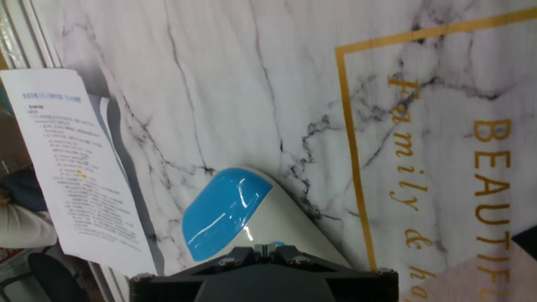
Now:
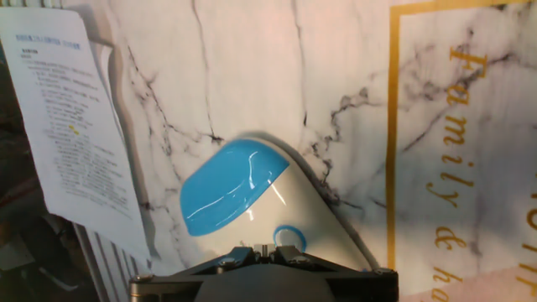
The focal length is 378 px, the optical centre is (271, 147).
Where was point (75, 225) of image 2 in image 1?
[90, 263]
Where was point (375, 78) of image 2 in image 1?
[332, 106]
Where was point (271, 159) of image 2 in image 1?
[257, 184]
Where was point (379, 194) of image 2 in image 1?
[352, 205]
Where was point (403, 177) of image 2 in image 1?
[369, 188]
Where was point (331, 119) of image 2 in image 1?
[303, 144]
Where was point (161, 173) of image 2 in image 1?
[163, 206]
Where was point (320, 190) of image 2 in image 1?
[302, 206]
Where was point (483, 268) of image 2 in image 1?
[450, 262]
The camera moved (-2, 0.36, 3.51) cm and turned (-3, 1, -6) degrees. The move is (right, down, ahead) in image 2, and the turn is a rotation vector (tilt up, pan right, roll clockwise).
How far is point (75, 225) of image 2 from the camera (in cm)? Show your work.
Same point in image 1: (90, 263)
Lens distortion: small
Corrected for the turn = (90, 263) rotated by (3, -1, 6) degrees = (74, 223)
Shift in y = 223 - 225 = -2 px, too small to triangulate
Depth by eye ≈ 59.0 cm
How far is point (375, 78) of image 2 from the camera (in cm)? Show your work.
Same point in image 1: (332, 106)
Lens distortion: small
Corrected for the turn = (332, 106) rotated by (3, -1, 6) degrees = (331, 92)
Shift in x = 331 - 375 = -44 px
Pixels from centre = 331 - 271 = 60 px
Depth = (focal length * move right - pixels from centre * move ahead) / shift = (378 * (-2) - 60 * 3.51) / (-44) = (-756 - 210.6) / (-44) = -966.6 / (-44) = 22.0 cm
